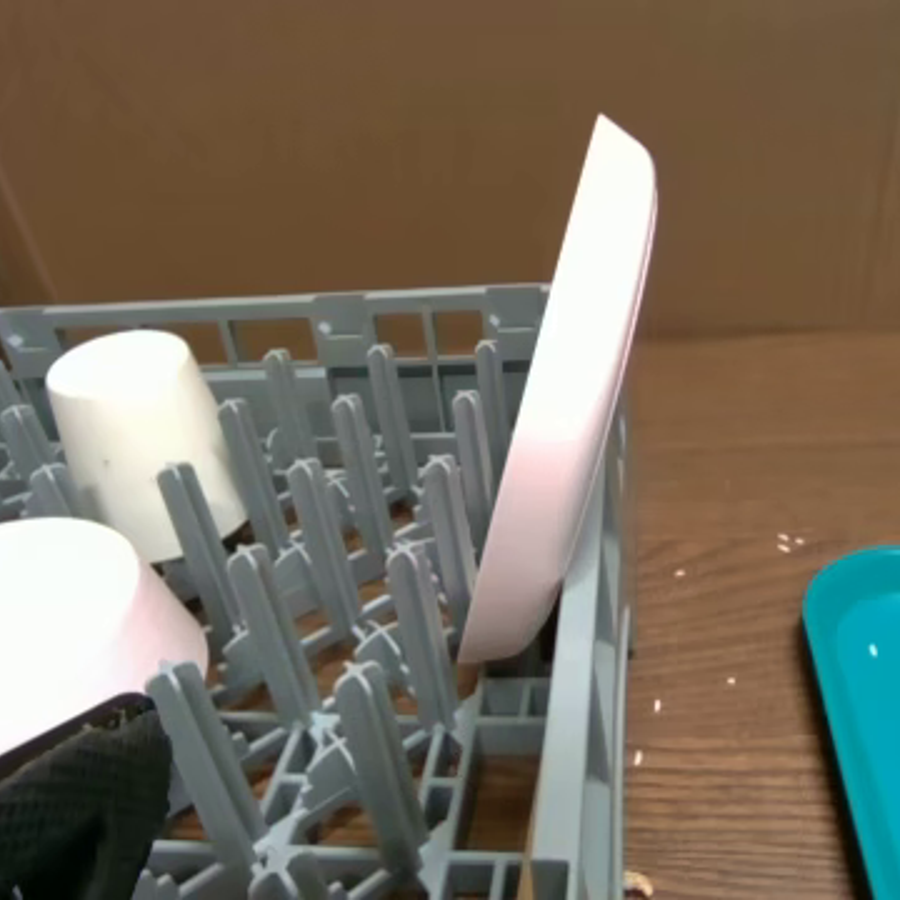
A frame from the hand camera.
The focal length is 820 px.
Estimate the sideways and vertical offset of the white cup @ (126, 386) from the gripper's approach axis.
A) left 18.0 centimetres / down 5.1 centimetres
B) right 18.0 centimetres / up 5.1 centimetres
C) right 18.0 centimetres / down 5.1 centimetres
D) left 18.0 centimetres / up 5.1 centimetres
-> A
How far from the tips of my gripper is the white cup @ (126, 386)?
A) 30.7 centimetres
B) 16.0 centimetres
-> A
